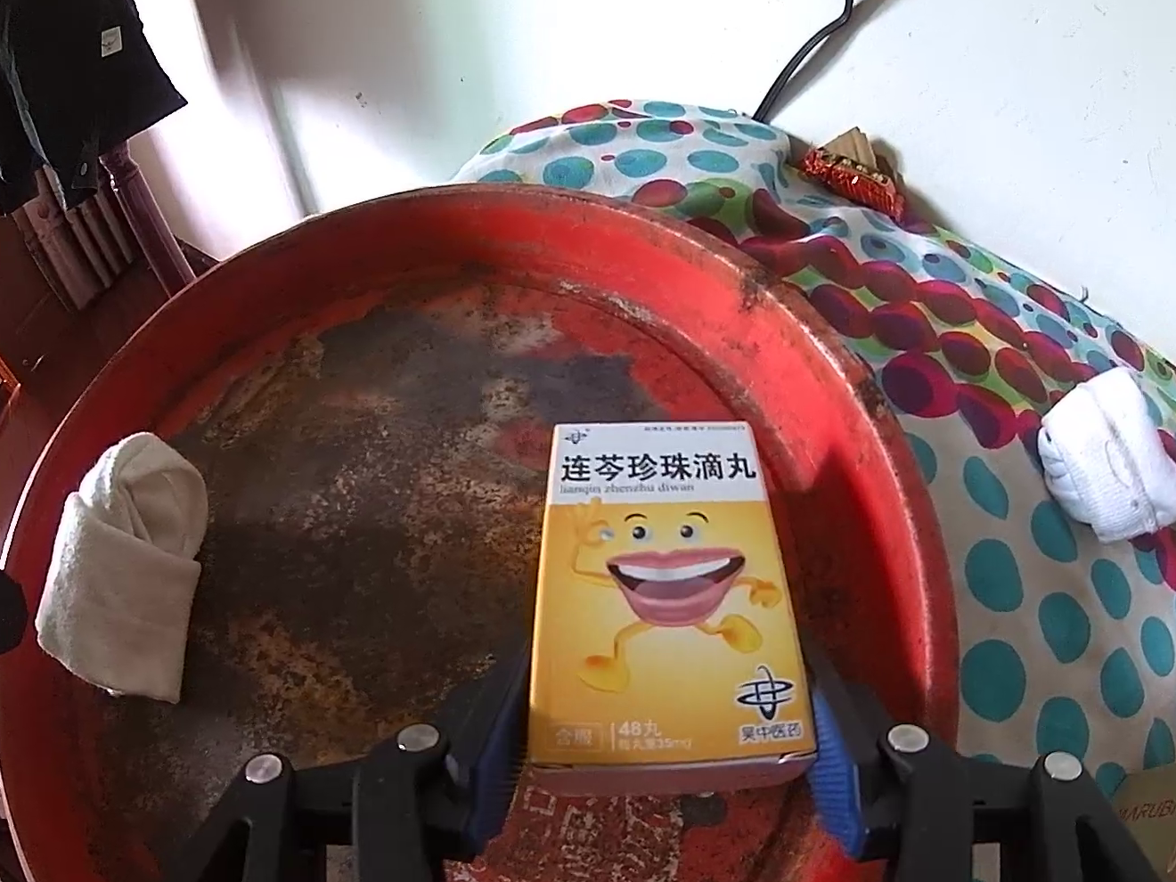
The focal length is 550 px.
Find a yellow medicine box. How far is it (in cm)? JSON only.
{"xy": [668, 665], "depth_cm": 9.5}
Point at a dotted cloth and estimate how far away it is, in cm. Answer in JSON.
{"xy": [1073, 628], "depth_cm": 14.3}
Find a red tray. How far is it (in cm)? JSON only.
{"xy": [366, 383], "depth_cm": 18.4}
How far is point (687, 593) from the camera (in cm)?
10.4
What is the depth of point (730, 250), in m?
0.169
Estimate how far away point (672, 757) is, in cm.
8.5
